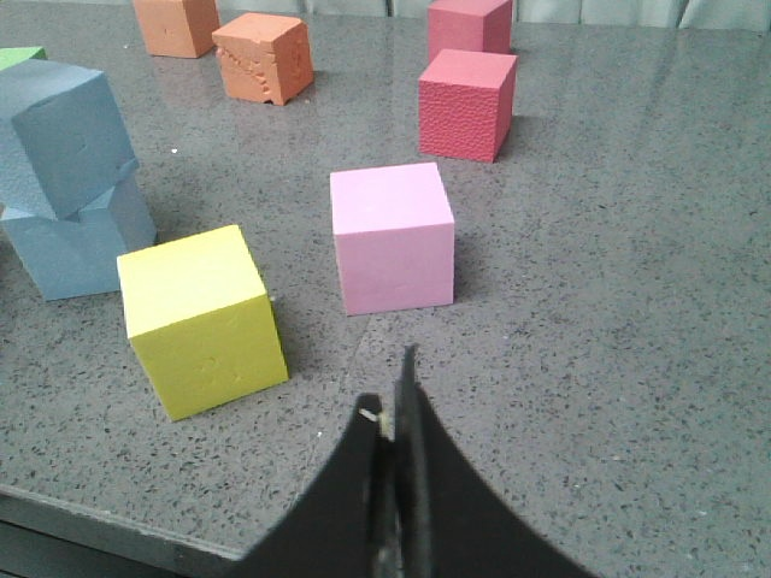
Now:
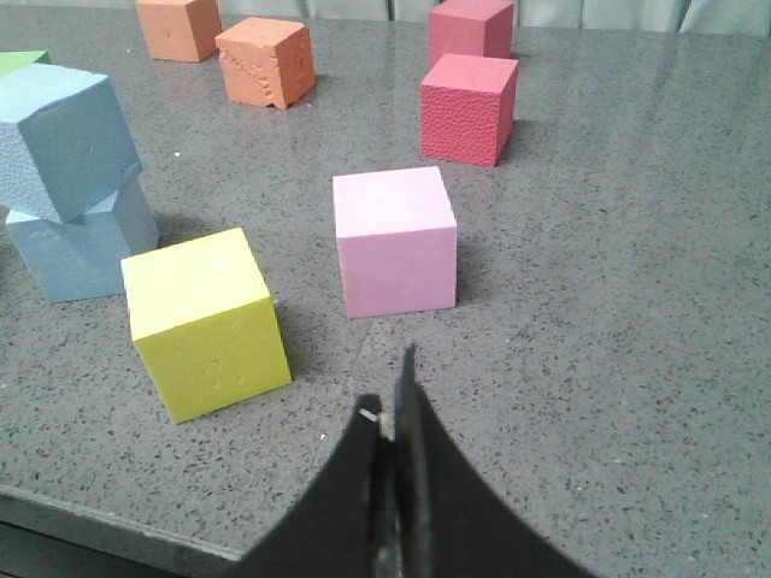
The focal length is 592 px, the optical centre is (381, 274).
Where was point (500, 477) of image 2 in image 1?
[498, 474]
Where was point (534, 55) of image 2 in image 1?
[533, 51]
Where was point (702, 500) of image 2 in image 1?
[701, 497]
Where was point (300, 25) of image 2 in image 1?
[298, 21]
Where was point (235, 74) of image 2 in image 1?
[232, 70]
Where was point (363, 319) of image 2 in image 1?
[360, 316]
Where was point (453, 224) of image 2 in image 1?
[451, 220]
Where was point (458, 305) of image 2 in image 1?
[456, 302]
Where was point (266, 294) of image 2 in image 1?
[263, 291]
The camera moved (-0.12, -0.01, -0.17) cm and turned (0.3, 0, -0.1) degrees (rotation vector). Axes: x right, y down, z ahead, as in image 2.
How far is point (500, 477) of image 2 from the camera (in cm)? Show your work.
Same point in image 1: (498, 474)
Lens distortion: small
With the camera's turn undone = (498, 474) rotated by (-0.3, 0, 0.1) degrees = (498, 478)
Shift in x = 498 − 500 = -2 px, too small to triangulate
Depth by eye ≈ 26.2 cm
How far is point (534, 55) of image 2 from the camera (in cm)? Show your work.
Same point in image 1: (533, 51)
Lens distortion: small
With the camera's turn undone = (533, 51) rotated by (-0.3, 0, 0.1) degrees = (533, 55)
Shift in x = 533 − 534 = -1 px, too small to triangulate
Depth by eye ≈ 62.1 cm
